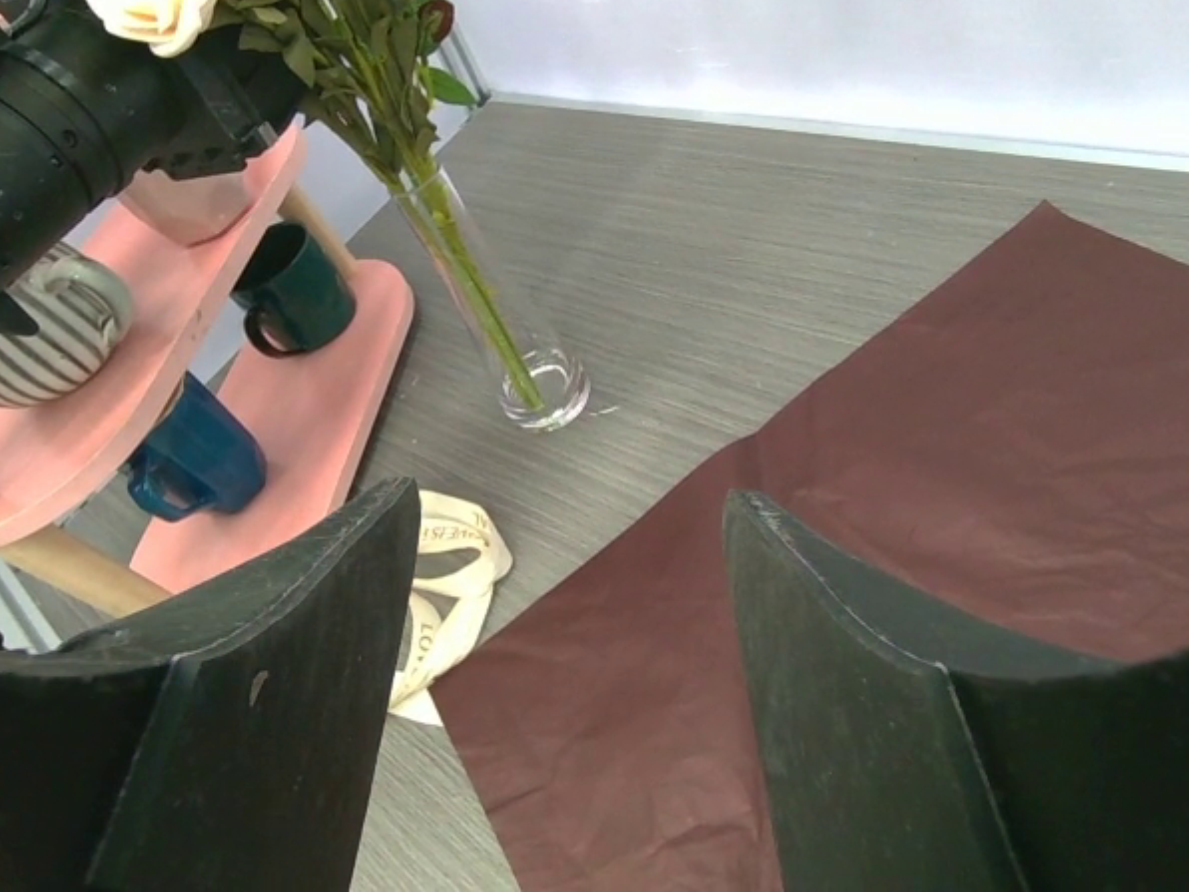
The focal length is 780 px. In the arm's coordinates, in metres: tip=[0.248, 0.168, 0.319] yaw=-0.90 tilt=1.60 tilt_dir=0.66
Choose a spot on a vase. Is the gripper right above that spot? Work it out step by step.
Vase: pixel (541, 384)
Where the gripper would land: (797, 858)
Error right in the picture ≈ -0.126 m
Error up in the picture ≈ 0.312 m
Picture right, in the arm's axes = (cos(yaw), sin(yaw)) = (cos(-0.90), sin(-0.90)) = (0.622, -0.783)
Picture up, in the arm's axes = (-sin(yaw), cos(yaw)) = (0.783, 0.622)
Move = error right × picture right + error up × picture up = -0.126 × (0.622, -0.783) + 0.312 × (0.783, 0.622) = (0.166, 0.293) m
Target = tip + move = (0.248, 0.168) + (0.166, 0.293) = (0.414, 0.461) m
Length of the move = √(0.166² + 0.293²) = 0.337 m
Lined up (within 0.02 m)? 0.337 ≥ 0.02, so no
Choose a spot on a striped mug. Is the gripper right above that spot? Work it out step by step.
Striped mug: pixel (80, 302)
Where the gripper would land: (797, 858)
Error right in the picture ≈ -0.320 m
Error up in the picture ≈ 0.250 m
Picture right, in the arm's axes = (cos(yaw), sin(yaw)) = (cos(-0.90), sin(-0.90)) = (0.622, -0.783)
Picture up, in the arm's axes = (-sin(yaw), cos(yaw)) = (0.783, 0.622)
Move = error right × picture right + error up × picture up = -0.320 × (0.622, -0.783) + 0.250 × (0.783, 0.622) = (-0.003, 0.406) m
Target = tip + move = (0.248, 0.168) + (-0.003, 0.406) = (0.245, 0.574) m
Length of the move = √((-0.003)² + 0.406²) = 0.406 m
Lined up (within 0.02 m)? 0.406 ≥ 0.02, so no
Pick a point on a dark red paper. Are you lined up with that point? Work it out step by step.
Dark red paper: pixel (1010, 451)
Where the gripper would land: (797, 858)
Error right in the picture ≈ 0.156 m
Error up in the picture ≈ 0.194 m
Picture right, in the arm's axes = (cos(yaw), sin(yaw)) = (cos(-0.90), sin(-0.90)) = (0.622, -0.783)
Picture up, in the arm's axes = (-sin(yaw), cos(yaw)) = (0.783, 0.622)
Move = error right × picture right + error up × picture up = 0.156 × (0.622, -0.783) + 0.194 × (0.783, 0.622) = (0.249, -0.001) m
Target = tip + move = (0.248, 0.168) + (0.249, -0.001) = (0.497, 0.167) m
Length of the move = √(0.249² + (-0.001)²) = 0.249 m
Lined up (within 0.02 m)? 0.249 ≥ 0.02, so no
